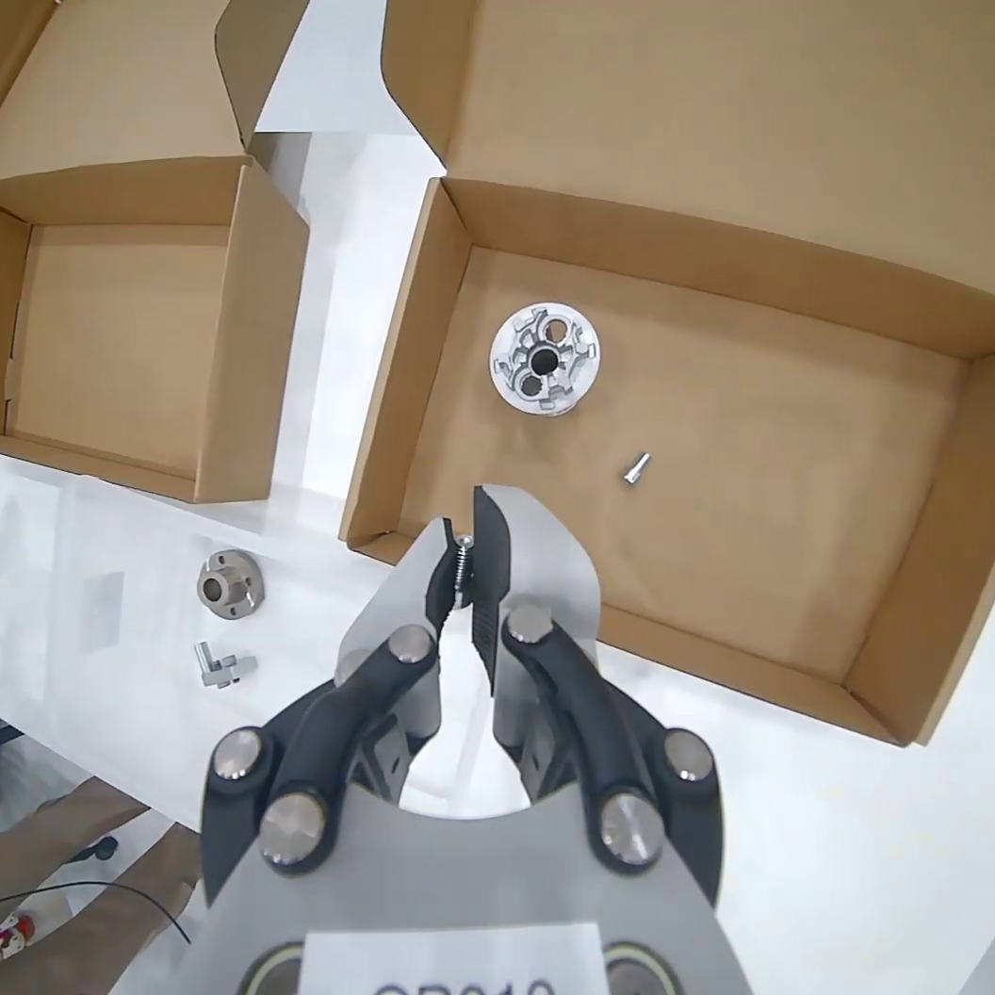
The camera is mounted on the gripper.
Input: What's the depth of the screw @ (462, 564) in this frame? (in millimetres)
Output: approximately 116 millimetres
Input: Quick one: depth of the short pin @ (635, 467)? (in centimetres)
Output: approximately 28.7 centimetres
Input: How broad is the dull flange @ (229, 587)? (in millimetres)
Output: approximately 50 millimetres
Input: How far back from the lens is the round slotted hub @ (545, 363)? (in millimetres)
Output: approximately 250 millimetres
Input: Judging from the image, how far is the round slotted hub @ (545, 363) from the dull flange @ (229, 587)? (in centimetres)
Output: approximately 28.4 centimetres
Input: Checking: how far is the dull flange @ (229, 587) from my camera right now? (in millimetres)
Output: approximately 342 millimetres
